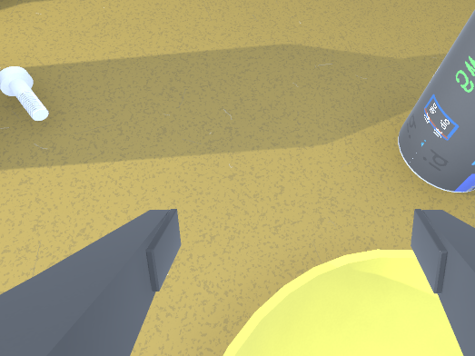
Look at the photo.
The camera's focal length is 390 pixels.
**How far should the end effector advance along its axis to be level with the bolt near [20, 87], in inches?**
3.2 inches

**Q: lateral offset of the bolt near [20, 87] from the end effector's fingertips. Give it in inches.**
5.5 inches to the left

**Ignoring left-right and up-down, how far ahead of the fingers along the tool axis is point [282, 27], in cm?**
17.0 centimeters

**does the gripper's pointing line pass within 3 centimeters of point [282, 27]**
No

